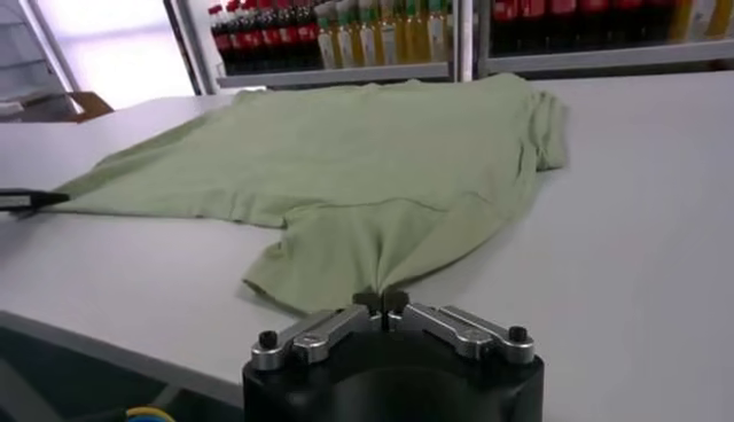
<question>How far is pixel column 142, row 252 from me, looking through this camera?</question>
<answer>305mm</answer>
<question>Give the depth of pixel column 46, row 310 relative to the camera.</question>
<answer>258mm</answer>
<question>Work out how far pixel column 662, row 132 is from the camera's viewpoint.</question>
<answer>374mm</answer>
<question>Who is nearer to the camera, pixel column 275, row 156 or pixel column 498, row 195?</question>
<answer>Pixel column 498, row 195</answer>
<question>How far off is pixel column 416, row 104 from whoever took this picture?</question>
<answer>542mm</answer>
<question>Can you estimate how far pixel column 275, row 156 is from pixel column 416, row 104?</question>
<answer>221mm</answer>
